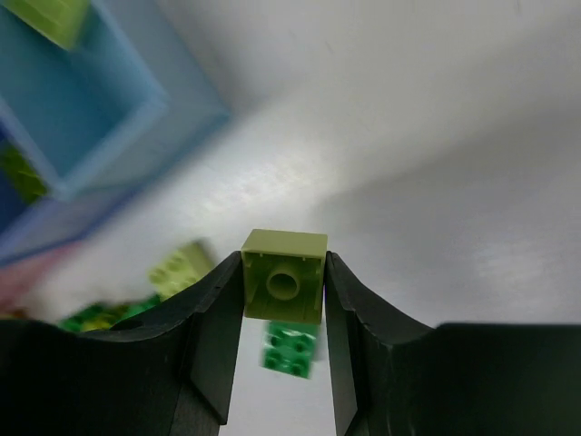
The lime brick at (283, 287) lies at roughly fourteen centimetres from the camera.
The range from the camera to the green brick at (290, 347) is twenty-one centimetres.
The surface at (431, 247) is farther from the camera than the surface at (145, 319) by twelve centimetres.
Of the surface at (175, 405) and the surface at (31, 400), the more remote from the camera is the surface at (175, 405).
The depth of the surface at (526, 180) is eighteen centimetres.
